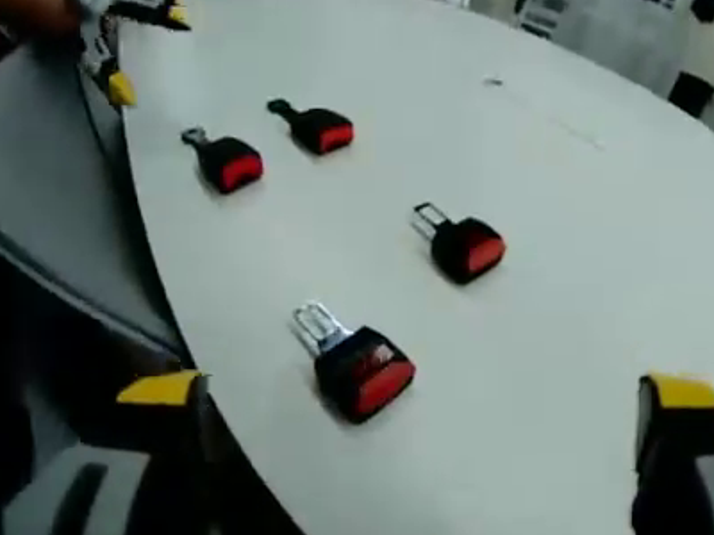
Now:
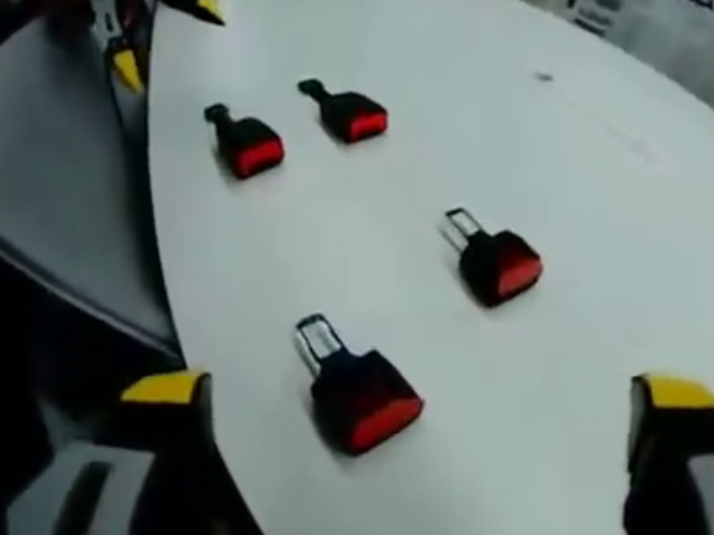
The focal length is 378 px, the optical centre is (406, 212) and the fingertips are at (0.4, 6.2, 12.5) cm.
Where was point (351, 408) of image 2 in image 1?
[351, 380]
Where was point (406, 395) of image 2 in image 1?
[399, 362]
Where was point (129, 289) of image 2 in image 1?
[132, 297]
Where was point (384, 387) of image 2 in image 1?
[379, 358]
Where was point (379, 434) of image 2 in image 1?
[379, 401]
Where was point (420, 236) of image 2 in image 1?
[392, 230]
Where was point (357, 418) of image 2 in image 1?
[358, 388]
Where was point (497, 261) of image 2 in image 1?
[464, 244]
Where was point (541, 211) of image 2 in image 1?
[502, 200]
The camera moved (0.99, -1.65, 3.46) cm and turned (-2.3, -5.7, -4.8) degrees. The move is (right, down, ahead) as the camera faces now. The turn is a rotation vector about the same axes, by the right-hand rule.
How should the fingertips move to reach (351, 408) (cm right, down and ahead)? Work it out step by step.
In image 1: (351, 380)
Lens distortion: too large to triangulate
Depth: about 17.4 cm
Right of the camera: about -2.8 cm
Down from the camera: about 10.1 cm
From the fingertips = (right, down, depth) - fingertips = (-2.8, 10.1, 17.4) - (0.4, 6.2, 12.5) = (-3.2, 3.9, 4.9) cm
If I closed now, would that point be between the fingertips? no
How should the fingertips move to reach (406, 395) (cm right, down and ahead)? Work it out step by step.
In image 1: (399, 362)
Lens distortion: too large to triangulate
Depth: about 18.5 cm
Right of the camera: about 0.0 cm
Down from the camera: about 9.8 cm
From the fingertips = (right, down, depth) - fingertips = (0.0, 9.8, 18.5) - (0.4, 6.2, 12.5) = (-0.4, 3.6, 6.0) cm
If I closed now, would that point be between the fingertips? no
